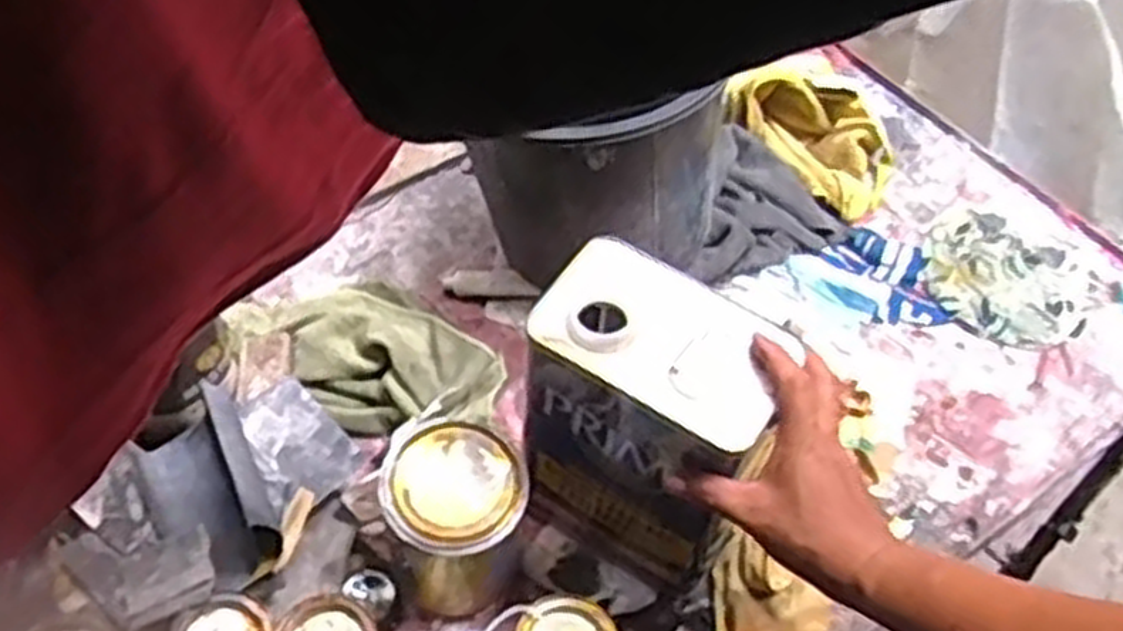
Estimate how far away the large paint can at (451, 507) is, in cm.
79.9
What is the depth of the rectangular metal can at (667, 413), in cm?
78.2
